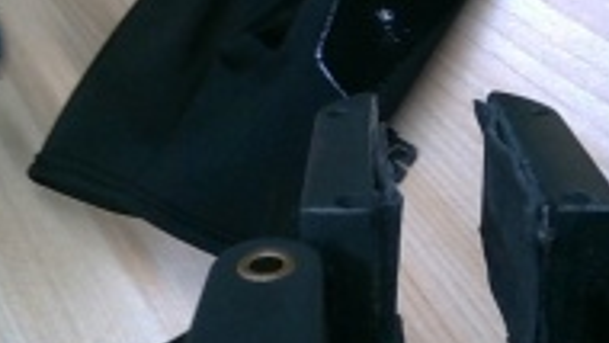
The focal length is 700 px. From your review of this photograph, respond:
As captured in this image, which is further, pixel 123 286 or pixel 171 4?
pixel 171 4

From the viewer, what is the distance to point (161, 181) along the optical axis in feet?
0.61

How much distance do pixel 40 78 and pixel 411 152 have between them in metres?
0.13

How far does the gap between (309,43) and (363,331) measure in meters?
0.12

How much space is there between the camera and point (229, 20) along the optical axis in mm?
204

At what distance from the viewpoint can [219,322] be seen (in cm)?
6.5

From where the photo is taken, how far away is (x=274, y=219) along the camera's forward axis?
17.1 cm

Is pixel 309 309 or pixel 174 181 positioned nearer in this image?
pixel 309 309

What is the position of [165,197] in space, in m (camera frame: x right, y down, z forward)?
(-0.035, 0.006, 0.182)

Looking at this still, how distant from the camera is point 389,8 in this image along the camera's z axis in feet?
0.59

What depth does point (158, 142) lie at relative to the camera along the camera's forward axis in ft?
0.63

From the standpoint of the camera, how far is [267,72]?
0.19 meters

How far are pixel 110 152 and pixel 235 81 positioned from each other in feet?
0.13

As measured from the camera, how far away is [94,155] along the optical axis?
0.642 feet

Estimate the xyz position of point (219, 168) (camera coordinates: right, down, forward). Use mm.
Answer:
(-21, -1, 182)

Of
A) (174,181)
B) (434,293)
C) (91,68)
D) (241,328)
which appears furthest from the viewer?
(91,68)

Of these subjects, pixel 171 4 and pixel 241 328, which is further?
pixel 171 4

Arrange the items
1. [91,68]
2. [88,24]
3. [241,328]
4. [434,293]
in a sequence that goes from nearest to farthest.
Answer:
[241,328] → [434,293] → [91,68] → [88,24]

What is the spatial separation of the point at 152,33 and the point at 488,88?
10.0 centimetres

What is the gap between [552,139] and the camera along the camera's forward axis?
8.5 cm

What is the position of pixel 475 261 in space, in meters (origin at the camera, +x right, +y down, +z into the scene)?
(0.041, 0.021, 0.164)

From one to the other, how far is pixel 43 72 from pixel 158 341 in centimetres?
10.5
